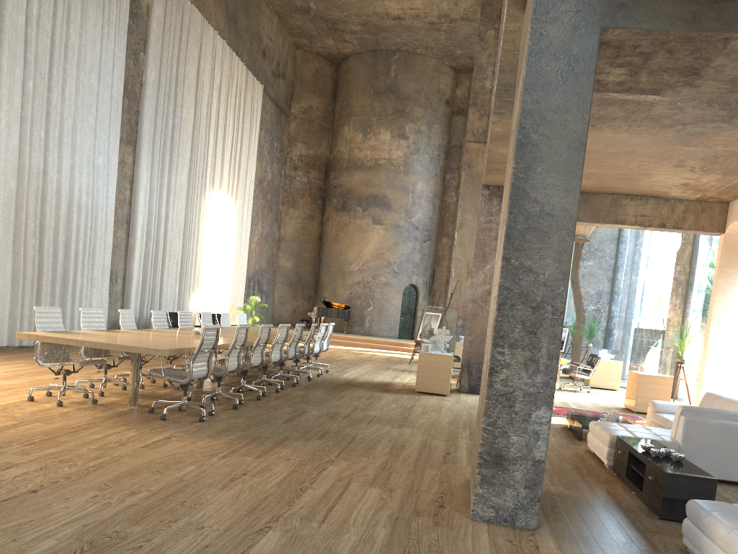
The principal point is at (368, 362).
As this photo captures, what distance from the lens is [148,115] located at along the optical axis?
1478cm

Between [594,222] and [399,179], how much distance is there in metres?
14.9

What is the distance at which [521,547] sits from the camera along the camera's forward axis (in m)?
3.89

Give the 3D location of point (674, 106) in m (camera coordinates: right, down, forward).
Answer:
(3.28, -2.74, 6.79)

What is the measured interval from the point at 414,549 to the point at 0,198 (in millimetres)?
9980

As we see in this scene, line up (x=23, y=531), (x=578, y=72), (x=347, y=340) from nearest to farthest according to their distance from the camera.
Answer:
(x=23, y=531), (x=578, y=72), (x=347, y=340)

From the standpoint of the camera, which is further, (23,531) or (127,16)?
(127,16)

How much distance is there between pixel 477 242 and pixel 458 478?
717 cm

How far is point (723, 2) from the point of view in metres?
3.88

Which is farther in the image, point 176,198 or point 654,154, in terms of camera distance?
point 176,198

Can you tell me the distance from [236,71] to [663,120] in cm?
1556

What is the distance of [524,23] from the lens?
4.92 m

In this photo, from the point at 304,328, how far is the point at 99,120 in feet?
47.6

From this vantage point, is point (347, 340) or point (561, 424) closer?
point (561, 424)

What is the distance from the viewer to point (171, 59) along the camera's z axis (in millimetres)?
15525

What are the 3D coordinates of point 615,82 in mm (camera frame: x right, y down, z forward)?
(1877, -2135, 4831)

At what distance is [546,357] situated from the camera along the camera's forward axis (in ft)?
13.7

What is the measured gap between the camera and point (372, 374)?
13.7 m

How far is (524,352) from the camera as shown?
420cm

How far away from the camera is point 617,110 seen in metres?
7.08

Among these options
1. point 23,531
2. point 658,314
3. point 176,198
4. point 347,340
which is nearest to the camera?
point 23,531

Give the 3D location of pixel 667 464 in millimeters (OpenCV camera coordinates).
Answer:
(2388, 812, 5076)

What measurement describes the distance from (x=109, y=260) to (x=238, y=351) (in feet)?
24.7
